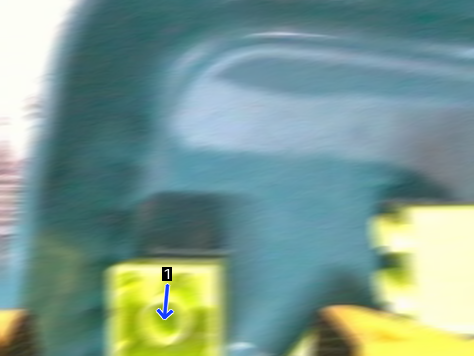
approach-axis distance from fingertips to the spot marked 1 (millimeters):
61
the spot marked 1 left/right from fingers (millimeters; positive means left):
2
